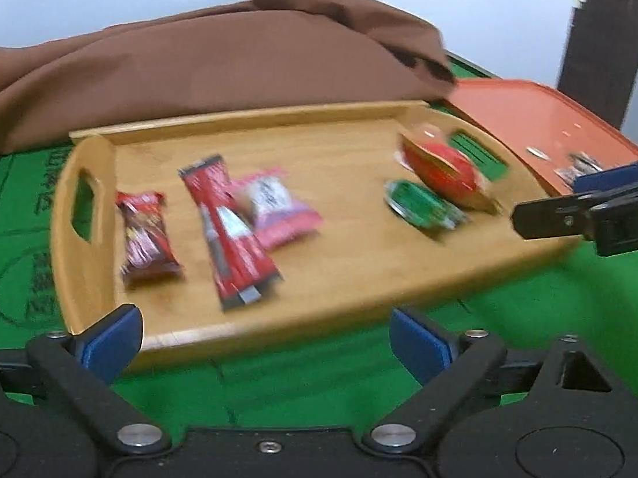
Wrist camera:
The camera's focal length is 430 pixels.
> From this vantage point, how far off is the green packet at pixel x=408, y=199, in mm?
299
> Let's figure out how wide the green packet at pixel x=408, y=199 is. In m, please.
0.028
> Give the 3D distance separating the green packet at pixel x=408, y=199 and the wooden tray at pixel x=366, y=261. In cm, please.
6.2
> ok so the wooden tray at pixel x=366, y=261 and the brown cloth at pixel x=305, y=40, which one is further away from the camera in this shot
brown cloth
